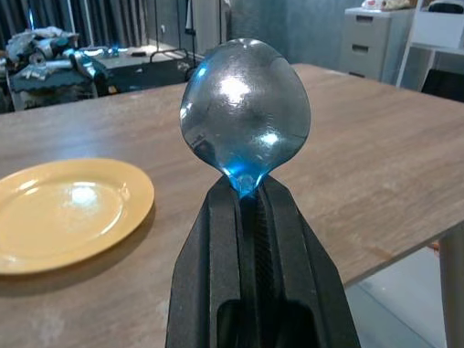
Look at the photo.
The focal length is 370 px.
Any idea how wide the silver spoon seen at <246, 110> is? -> 4.4 cm, roughly.
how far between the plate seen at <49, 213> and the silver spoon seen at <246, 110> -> 36.2 cm
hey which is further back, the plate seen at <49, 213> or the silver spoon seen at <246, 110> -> The plate, it's more distant.
